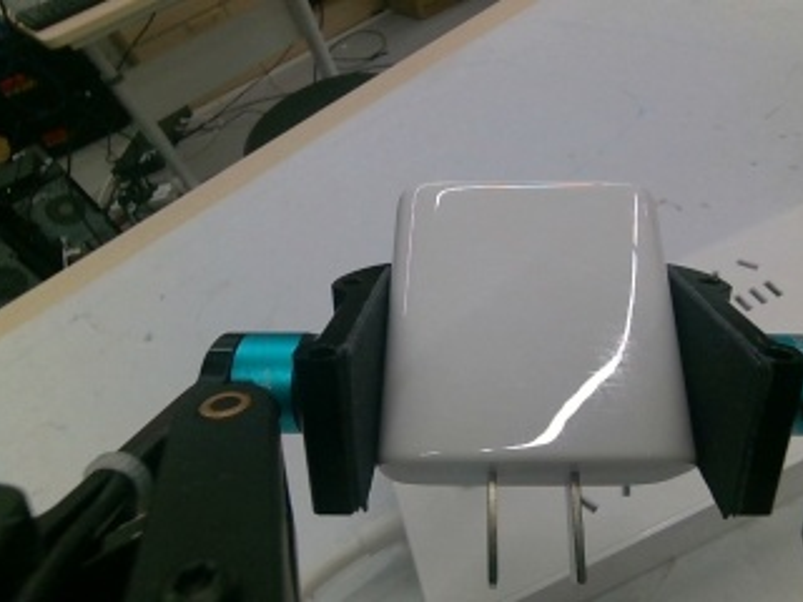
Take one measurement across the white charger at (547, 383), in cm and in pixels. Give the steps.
Physical size ≈ 4.9 cm
Endpoints: (385, 383), (681, 383)
Size in the image = 681 − 385 = 296 px
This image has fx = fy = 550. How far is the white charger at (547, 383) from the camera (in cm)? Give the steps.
Distance from the camera = focal length × physical size ÷ size in the image = 550 × 4.9 ÷ 296 = 9.1 cm
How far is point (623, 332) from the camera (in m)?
0.094
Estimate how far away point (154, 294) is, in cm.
33.3
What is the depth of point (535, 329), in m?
0.095
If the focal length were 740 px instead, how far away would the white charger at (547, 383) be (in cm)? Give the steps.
Distance from the camera = focal length × physical size ÷ size in the image = 740 × 4.9 ÷ 296 = 12.3 cm
